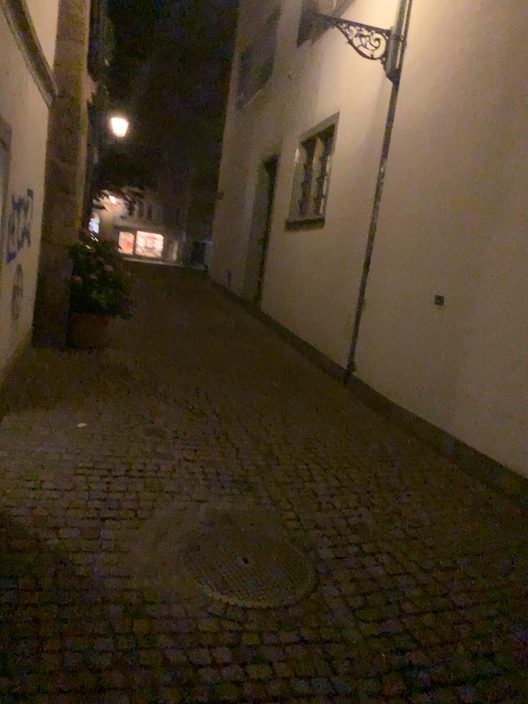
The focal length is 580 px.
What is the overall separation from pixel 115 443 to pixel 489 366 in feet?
9.09

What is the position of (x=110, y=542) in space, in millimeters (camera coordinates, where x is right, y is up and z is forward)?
(-773, -997, 2947)

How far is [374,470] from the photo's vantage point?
4297mm

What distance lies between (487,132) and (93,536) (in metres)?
3.98

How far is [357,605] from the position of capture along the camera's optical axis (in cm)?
276

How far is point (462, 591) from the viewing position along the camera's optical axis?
115 inches

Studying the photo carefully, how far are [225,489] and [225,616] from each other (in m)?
1.23

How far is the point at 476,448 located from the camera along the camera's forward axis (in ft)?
14.6

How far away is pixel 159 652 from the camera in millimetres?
2256

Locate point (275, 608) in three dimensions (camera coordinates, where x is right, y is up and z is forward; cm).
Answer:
(5, -120, 266)

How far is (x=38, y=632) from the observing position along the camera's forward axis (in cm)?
224

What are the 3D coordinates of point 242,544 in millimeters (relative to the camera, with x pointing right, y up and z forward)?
(-113, -1077, 3139)

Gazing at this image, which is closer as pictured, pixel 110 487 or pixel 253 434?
pixel 110 487

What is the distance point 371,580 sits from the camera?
9.71ft

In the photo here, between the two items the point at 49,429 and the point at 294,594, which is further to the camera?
the point at 49,429

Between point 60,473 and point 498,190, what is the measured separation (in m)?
3.64

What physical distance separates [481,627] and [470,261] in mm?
2801

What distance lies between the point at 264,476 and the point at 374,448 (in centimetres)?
113

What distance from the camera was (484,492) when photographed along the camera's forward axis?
4.02m

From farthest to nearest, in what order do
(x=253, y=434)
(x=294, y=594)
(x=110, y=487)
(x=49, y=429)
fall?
(x=253, y=434), (x=49, y=429), (x=110, y=487), (x=294, y=594)

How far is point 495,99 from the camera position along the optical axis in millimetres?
4434

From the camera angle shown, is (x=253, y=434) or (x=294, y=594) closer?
(x=294, y=594)

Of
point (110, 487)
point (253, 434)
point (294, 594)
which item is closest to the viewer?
point (294, 594)
